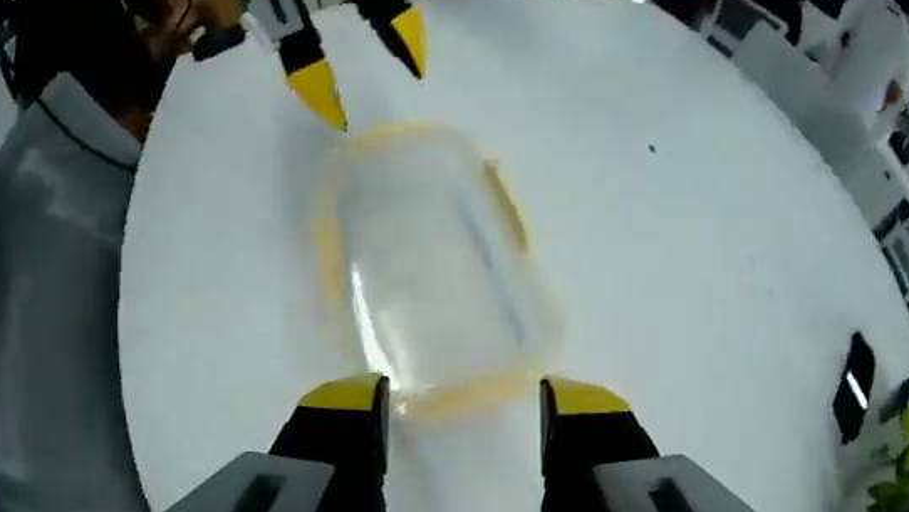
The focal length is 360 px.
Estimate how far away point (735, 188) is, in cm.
35.5
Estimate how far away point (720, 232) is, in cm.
31.1
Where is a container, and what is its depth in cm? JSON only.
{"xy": [438, 301], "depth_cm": 24.8}
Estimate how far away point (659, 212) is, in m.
0.32
